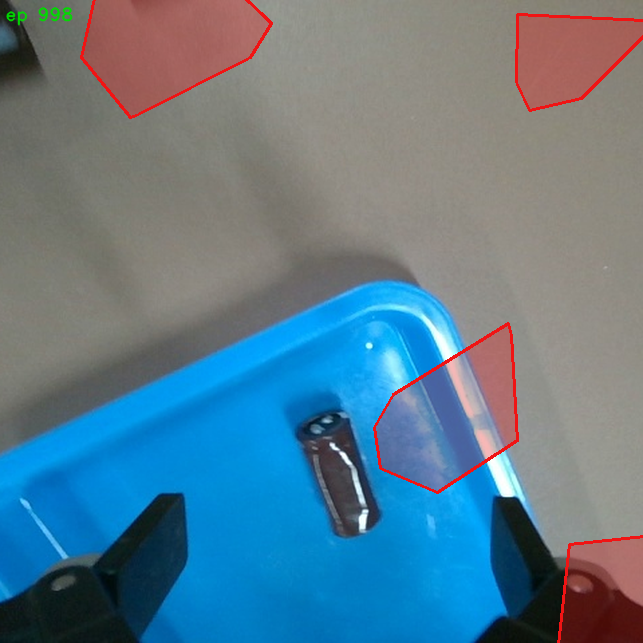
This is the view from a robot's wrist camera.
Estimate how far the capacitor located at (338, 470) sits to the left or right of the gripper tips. 0.6 cm left
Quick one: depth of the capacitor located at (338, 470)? 26.0 cm
